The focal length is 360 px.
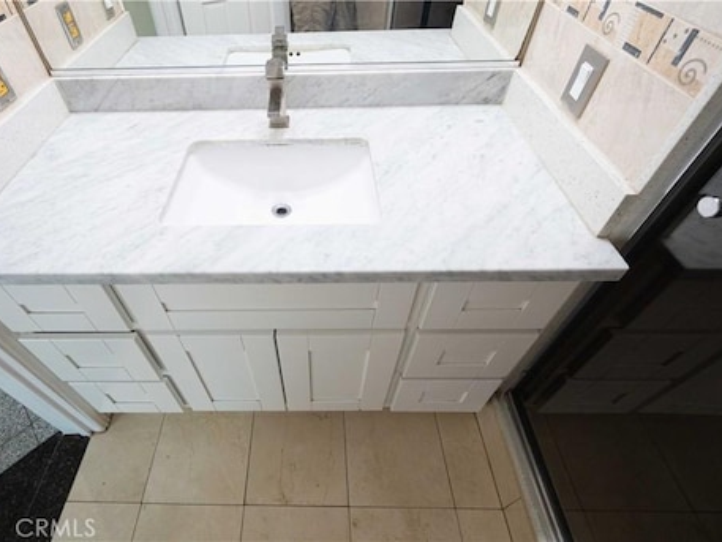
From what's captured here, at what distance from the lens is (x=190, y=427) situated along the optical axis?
120 centimetres

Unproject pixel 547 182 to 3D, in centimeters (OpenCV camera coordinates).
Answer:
(38, -19, 85)

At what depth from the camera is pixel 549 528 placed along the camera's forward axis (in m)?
1.12

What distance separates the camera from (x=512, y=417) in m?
1.29

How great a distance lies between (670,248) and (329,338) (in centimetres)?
67

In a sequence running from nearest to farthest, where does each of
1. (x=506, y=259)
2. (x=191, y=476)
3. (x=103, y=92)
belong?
(x=506, y=259) → (x=103, y=92) → (x=191, y=476)

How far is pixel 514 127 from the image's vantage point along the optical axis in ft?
3.27

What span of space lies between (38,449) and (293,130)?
1.34 meters

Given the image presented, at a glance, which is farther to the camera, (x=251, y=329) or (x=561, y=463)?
(x=561, y=463)

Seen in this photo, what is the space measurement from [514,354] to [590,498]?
17.5 inches

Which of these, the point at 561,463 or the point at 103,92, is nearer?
the point at 103,92

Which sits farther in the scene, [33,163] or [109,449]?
[109,449]

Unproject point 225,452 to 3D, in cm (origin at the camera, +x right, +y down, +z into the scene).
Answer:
(-46, 61, 116)

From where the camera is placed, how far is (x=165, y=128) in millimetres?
907

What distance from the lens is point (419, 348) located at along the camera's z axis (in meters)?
0.89

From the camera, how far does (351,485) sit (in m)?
1.15

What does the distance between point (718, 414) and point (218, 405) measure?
1.14m

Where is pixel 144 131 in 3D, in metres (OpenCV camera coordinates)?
(-0.58, -0.37, 0.89)

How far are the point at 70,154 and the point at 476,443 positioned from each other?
1.47 m

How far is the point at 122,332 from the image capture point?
2.44 feet

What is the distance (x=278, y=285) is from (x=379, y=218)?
24cm

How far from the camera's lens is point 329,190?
37.6 inches

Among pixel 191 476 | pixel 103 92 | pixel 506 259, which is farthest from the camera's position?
pixel 191 476
